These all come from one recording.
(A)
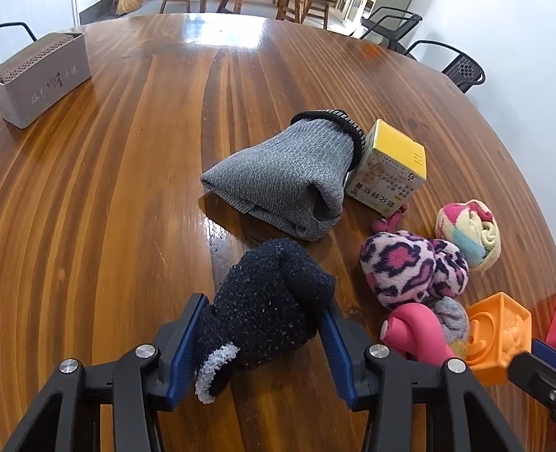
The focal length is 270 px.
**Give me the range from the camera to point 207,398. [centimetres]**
8.5

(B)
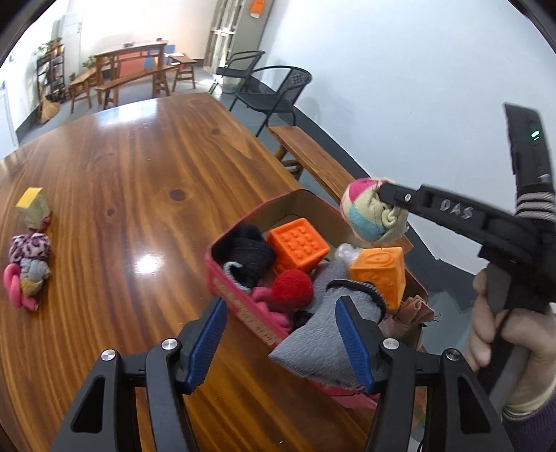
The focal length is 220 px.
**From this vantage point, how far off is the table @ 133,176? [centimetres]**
31.4

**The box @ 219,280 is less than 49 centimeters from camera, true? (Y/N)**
Y

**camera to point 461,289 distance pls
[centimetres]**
107.2

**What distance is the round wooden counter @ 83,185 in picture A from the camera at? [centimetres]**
15.3

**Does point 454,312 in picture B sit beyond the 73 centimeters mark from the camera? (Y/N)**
Y

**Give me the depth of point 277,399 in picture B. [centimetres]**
17.6

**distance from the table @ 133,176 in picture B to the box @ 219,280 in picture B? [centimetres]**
26.5

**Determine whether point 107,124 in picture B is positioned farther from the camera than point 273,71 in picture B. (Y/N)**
N

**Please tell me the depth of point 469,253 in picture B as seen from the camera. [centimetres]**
100.3

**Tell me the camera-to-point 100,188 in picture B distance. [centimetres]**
27.8

